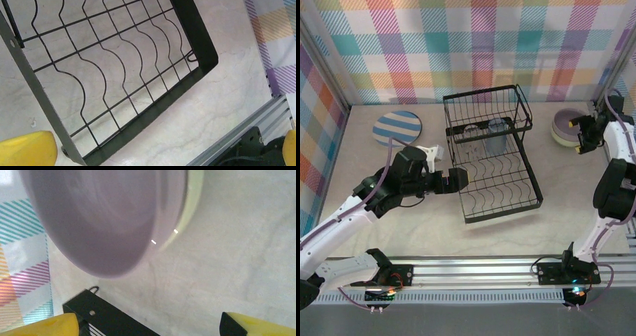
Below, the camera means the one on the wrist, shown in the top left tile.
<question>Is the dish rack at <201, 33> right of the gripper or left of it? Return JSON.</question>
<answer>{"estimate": "right"}</answer>
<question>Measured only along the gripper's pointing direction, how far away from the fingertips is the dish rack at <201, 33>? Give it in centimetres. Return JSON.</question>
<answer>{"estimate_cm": 32.8}</answer>
